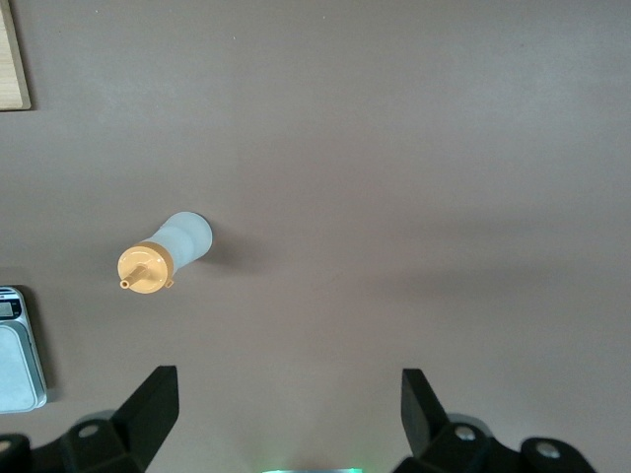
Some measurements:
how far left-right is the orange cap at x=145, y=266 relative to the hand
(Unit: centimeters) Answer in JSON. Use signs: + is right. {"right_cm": -16.8}
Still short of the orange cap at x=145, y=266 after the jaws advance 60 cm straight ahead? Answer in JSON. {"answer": false}
